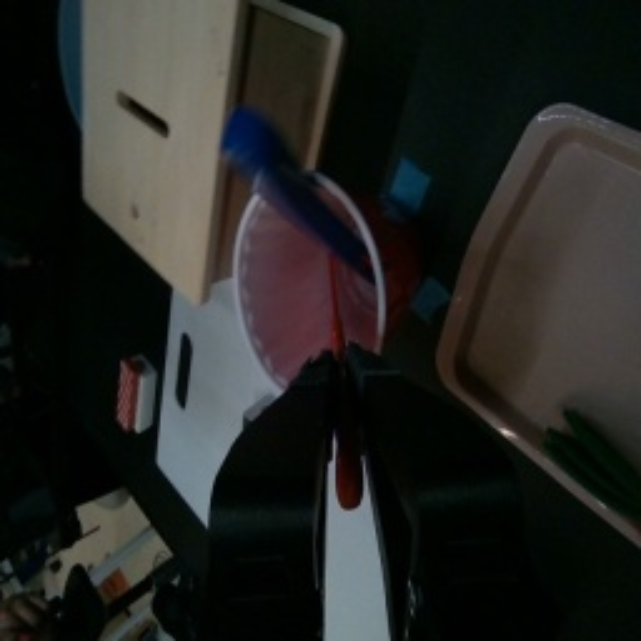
(1) What's farther from the viewpoint: pixel [351, 174] or pixel [91, 229]? Use a full sentence.
Solution: Between pixel [91, 229] and pixel [351, 174], the one that lies farther from the camera is pixel [91, 229].
(2) What's farther from the viewpoint: pixel [564, 429] or pixel [289, 559]? Use a full sentence.
Solution: Between pixel [289, 559] and pixel [564, 429], the one that lies farther from the camera is pixel [564, 429].
(3) What's farther from the viewpoint: pixel [404, 131] or pixel [314, 441]? Use a full sentence.
Solution: Between pixel [314, 441] and pixel [404, 131], the one that lies farther from the camera is pixel [404, 131].
(4) Tell me the distance between the camera and pixel [514, 246]. Use cm. No need to be exact. Use a full sentence.
Solution: The distance between the lens and pixel [514, 246] is 22 cm.
(5) Please estimate how far pixel [314, 441] lies from pixel [564, 429]. Use cm. No need to be exact. Use a full sentence.
Solution: Measured in 3D, the distance from pixel [314, 441] to pixel [564, 429] is 20 cm.
